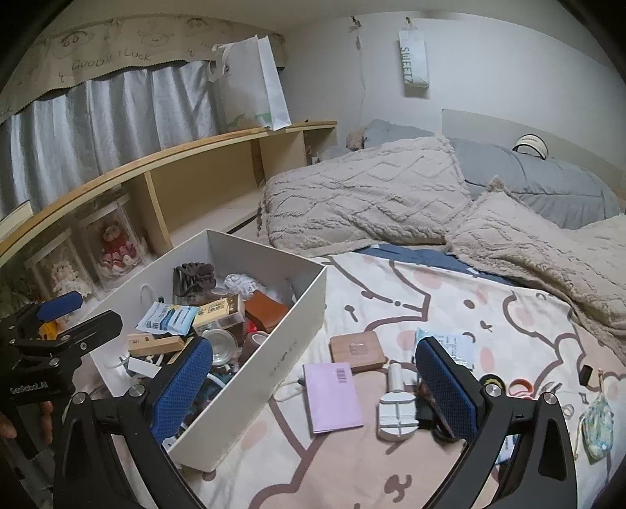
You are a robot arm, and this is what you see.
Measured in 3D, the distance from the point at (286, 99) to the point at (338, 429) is 1.542 m.
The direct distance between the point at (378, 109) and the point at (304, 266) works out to 1.071 m.
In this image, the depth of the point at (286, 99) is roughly 1.181 m.
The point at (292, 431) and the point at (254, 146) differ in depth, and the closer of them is the point at (292, 431).
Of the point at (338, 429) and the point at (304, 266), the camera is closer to the point at (338, 429).
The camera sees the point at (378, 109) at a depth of 0.992 m.
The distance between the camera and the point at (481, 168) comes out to 0.643 m.
